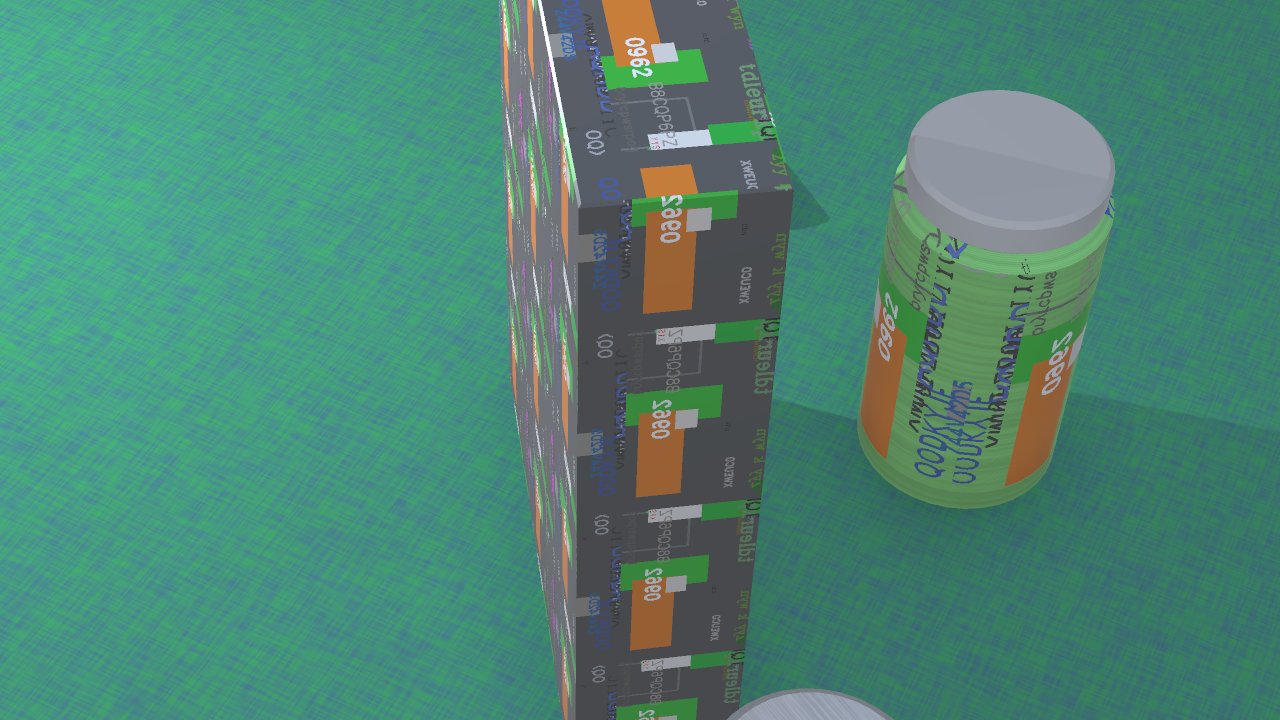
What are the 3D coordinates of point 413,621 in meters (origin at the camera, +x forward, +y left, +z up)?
(0.788, 0.083, -0.096)

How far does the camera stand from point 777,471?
2.758 ft

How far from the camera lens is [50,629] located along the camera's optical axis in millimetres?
782

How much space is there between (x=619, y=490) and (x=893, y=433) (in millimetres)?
220

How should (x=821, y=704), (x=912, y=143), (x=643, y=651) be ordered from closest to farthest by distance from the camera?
(x=821, y=704)
(x=643, y=651)
(x=912, y=143)

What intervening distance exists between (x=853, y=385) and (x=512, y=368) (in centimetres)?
13.9

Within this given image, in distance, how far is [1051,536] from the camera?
0.822 m

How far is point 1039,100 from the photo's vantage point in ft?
2.493

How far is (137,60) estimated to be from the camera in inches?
39.28

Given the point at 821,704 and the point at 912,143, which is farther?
the point at 912,143

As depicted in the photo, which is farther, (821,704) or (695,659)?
(695,659)

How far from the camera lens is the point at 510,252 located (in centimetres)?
79.5

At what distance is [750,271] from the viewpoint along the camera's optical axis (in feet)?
1.831

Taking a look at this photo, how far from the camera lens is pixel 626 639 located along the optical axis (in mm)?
672

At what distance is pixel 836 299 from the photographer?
905mm

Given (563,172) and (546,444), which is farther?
(546,444)

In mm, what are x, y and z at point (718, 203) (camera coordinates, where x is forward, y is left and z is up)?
(538, -20, 39)

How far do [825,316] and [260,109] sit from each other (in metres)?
0.278

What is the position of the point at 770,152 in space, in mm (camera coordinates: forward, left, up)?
(547, -33, 53)

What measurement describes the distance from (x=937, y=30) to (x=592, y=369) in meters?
0.503

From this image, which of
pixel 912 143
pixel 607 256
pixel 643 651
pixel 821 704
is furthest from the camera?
pixel 912 143

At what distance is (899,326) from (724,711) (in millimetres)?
157

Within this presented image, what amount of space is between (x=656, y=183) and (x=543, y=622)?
0.291m
